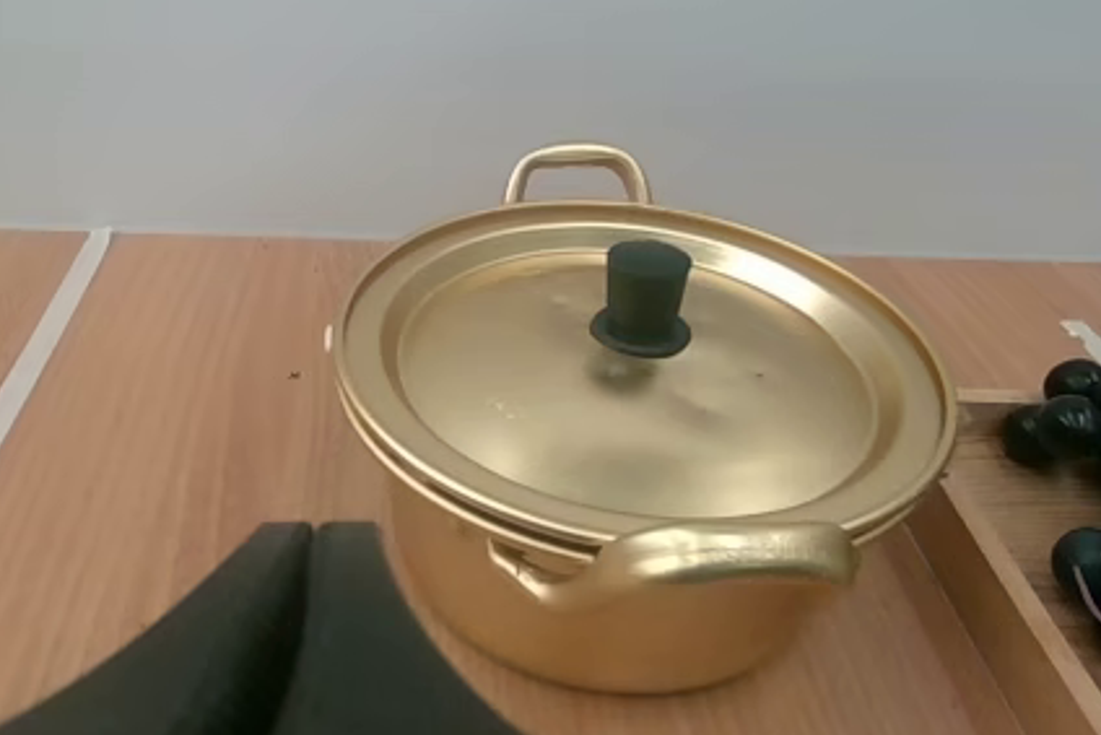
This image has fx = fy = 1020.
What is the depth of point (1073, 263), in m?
0.51
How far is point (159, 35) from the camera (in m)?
0.45
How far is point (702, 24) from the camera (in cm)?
44.5
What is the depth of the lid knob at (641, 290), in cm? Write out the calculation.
Physical size ~ 3.2 cm
Edges: (639, 356), (643, 239)
Size in pixels = sqrt((643 - 639)**2 + (356 - 239)**2) = 117 px
Depth = focal length * physical size / size in pixels = 1020 * 3.2 / 117 = 27.9 cm
